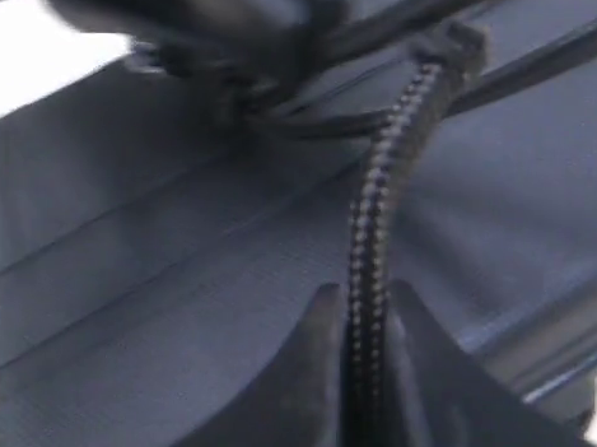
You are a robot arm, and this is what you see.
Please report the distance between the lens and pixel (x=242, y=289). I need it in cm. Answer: Roughly 17.5cm
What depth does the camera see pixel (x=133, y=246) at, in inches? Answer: Roughly 7.9in
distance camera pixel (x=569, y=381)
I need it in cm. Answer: Roughly 15.8cm
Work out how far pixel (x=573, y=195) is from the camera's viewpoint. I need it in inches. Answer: Roughly 6.3in
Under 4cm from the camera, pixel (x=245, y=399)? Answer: Nope
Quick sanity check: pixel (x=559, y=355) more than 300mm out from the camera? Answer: Nope
